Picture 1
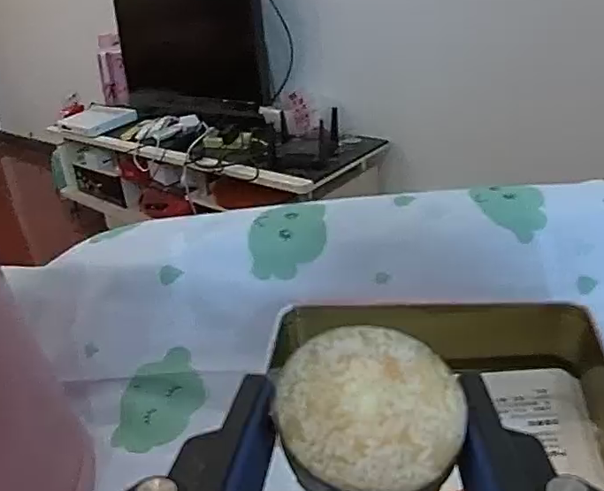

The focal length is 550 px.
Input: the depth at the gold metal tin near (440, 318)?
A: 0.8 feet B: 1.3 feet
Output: A
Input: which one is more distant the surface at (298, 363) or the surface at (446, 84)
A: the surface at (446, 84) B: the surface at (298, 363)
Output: A
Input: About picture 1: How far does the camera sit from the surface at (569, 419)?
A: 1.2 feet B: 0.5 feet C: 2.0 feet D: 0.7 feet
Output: D
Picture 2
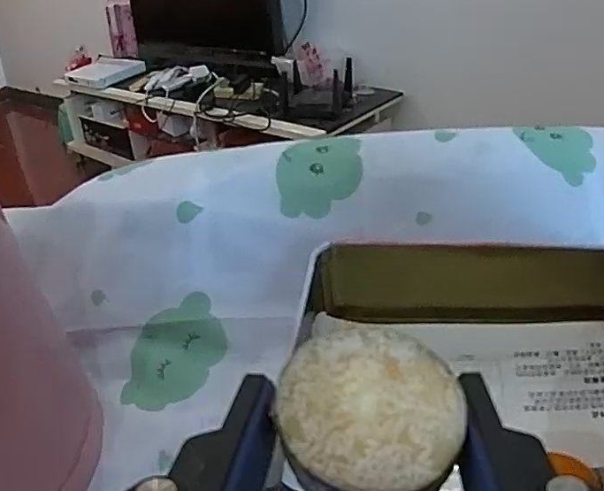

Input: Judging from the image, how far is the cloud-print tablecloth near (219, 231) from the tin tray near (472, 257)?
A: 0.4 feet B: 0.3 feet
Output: A
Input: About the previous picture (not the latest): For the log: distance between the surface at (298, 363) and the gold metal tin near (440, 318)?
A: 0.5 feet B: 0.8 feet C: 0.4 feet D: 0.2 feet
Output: A
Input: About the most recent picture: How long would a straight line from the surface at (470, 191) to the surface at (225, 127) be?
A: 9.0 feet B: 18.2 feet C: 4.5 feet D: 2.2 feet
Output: C
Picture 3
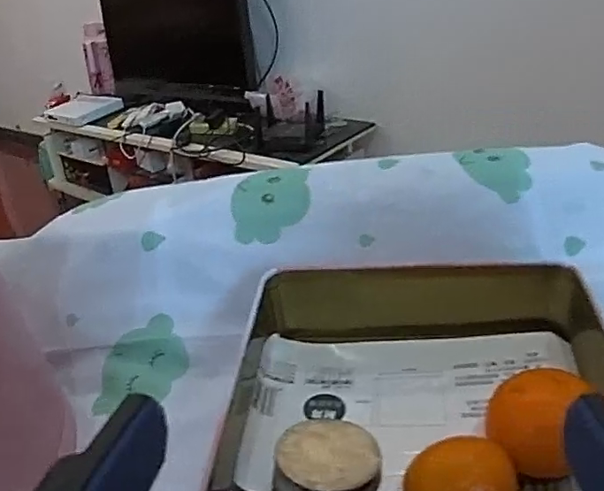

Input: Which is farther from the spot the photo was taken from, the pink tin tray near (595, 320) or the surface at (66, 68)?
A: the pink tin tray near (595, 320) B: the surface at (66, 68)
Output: B
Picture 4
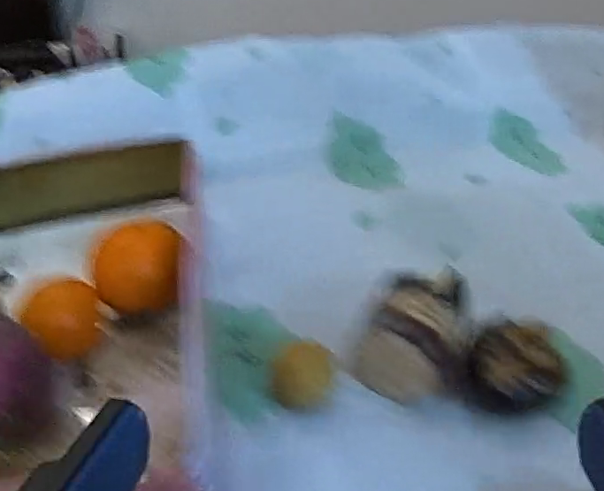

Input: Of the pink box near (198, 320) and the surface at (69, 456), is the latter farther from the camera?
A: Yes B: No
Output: B
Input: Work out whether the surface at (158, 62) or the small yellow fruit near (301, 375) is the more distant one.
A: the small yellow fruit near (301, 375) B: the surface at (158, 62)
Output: B
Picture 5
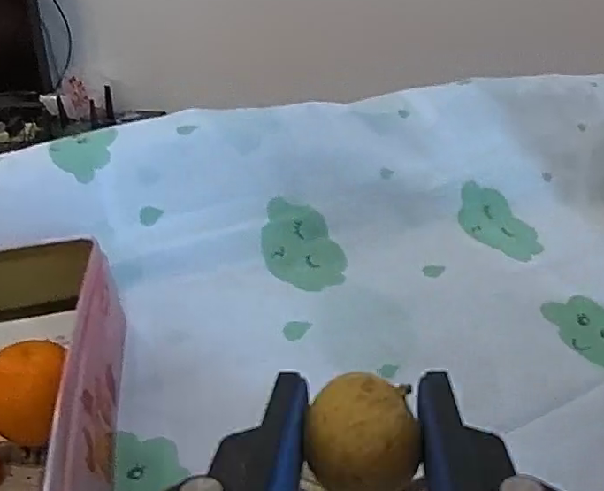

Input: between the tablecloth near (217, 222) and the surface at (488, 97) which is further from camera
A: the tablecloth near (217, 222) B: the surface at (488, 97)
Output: B
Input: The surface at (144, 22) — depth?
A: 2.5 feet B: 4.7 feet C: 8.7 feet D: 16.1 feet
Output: B
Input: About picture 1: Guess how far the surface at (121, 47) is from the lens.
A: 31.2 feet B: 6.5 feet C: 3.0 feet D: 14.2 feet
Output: B
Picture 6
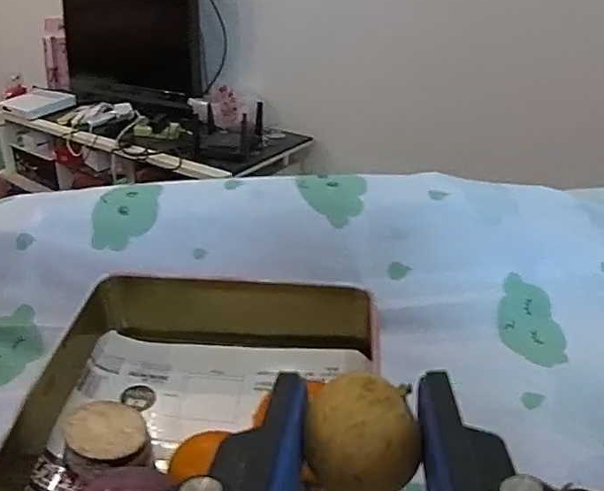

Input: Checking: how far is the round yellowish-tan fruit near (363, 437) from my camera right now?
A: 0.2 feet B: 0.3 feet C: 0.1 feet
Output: B
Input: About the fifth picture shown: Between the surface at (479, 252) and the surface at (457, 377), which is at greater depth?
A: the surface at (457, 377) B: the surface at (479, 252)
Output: B
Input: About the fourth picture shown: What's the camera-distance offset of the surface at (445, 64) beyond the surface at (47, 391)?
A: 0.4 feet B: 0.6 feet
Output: B
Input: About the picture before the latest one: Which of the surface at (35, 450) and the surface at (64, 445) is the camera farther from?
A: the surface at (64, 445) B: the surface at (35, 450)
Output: B
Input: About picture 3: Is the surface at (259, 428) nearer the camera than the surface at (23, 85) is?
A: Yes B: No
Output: A
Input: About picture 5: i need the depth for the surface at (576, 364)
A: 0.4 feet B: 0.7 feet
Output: B
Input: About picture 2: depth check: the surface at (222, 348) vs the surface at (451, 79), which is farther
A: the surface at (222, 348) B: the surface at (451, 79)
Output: B
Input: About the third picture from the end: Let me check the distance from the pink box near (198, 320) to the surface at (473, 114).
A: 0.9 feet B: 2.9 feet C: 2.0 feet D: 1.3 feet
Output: A
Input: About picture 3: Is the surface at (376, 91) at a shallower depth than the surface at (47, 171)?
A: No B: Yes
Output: B
